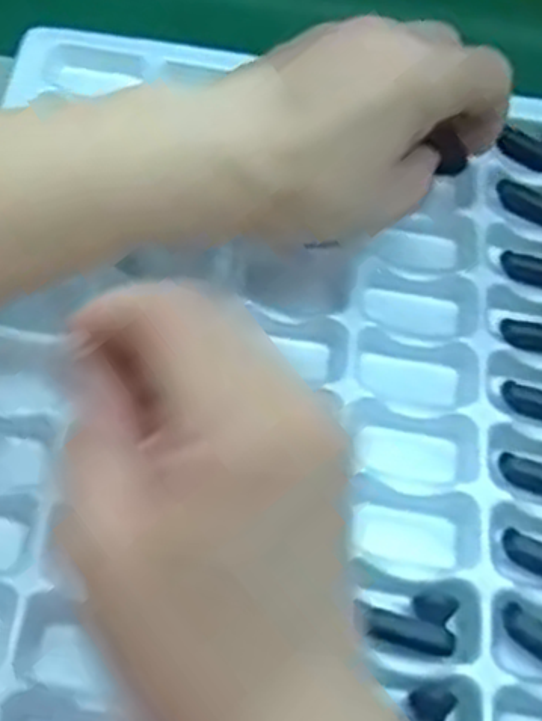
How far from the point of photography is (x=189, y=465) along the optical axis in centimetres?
27.5

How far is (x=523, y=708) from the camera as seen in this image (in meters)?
0.388

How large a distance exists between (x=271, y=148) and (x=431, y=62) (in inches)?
2.70

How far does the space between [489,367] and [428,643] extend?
0.359ft

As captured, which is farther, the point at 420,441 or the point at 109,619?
the point at 420,441

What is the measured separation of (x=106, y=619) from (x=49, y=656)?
11.0 centimetres

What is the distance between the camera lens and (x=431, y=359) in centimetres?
44.6

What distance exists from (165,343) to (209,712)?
0.290ft

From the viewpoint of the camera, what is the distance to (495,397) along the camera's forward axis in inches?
17.37

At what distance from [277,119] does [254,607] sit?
0.171 meters

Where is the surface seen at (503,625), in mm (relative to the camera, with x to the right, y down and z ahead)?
(77, 86, 396)

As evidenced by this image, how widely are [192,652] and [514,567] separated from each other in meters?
0.173

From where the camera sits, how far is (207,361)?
0.926ft

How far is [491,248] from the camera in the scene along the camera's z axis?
47.2cm

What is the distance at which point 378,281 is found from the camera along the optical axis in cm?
45.5

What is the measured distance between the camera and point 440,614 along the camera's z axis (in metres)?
0.396

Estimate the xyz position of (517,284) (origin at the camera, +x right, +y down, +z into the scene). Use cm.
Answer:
(10.1, -3.3, 45.9)

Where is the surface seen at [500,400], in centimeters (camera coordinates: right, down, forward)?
(8.8, 1.3, 44.1)

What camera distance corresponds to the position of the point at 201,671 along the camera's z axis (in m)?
0.274
